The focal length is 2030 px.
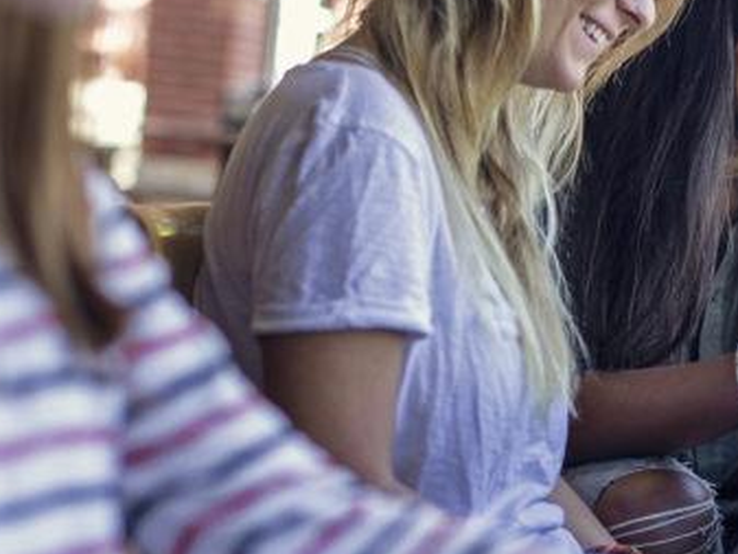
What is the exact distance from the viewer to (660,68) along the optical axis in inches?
107

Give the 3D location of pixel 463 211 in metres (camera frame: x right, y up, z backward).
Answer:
(0.09, 0.06, -1.84)

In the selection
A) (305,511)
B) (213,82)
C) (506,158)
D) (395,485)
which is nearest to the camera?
(305,511)

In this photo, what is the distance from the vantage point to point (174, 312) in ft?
3.89

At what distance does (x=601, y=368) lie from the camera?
8.32 ft

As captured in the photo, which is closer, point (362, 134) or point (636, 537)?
point (362, 134)

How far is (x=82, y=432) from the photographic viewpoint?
1076mm

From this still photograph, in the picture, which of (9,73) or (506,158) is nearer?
(9,73)

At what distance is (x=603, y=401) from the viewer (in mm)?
2424

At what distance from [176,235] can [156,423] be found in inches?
27.2

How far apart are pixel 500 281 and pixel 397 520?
771 millimetres

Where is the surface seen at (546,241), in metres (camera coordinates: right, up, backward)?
(0.18, 0.04, -2.07)

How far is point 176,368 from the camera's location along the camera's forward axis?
1158 mm

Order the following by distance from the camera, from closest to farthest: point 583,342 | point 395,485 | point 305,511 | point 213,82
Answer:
point 305,511, point 395,485, point 583,342, point 213,82

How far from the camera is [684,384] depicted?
236cm

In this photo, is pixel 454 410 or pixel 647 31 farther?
pixel 647 31

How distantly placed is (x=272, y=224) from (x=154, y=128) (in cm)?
938

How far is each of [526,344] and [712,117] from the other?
0.88m

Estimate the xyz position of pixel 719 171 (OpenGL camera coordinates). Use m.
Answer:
(0.46, 0.14, -2.65)

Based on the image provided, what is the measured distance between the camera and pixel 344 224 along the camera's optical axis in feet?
5.57

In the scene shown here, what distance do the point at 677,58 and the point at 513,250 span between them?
0.84 metres

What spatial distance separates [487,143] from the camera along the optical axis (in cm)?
200

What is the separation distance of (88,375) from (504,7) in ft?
3.17
